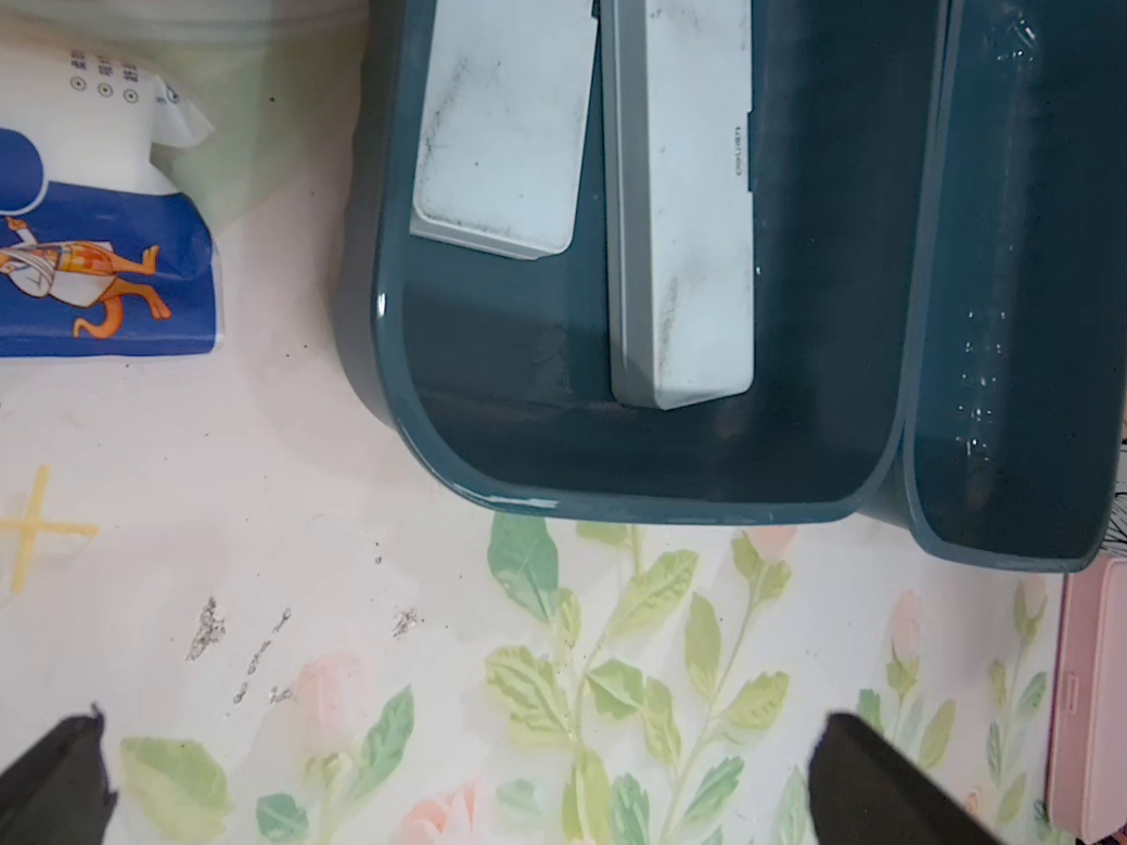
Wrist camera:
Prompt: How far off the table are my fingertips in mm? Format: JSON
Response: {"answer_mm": 149}

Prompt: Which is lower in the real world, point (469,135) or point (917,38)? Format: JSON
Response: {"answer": "point (469,135)"}

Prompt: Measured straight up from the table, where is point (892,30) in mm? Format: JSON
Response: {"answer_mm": 52}

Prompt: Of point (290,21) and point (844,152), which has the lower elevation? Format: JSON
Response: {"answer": "point (290,21)"}

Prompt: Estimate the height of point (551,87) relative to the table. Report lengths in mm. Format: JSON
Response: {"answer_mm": 29}

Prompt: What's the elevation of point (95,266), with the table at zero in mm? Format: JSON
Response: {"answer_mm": 17}

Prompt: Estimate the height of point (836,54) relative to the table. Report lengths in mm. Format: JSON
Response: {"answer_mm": 28}

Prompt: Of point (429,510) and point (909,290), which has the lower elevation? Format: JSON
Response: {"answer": "point (429,510)"}

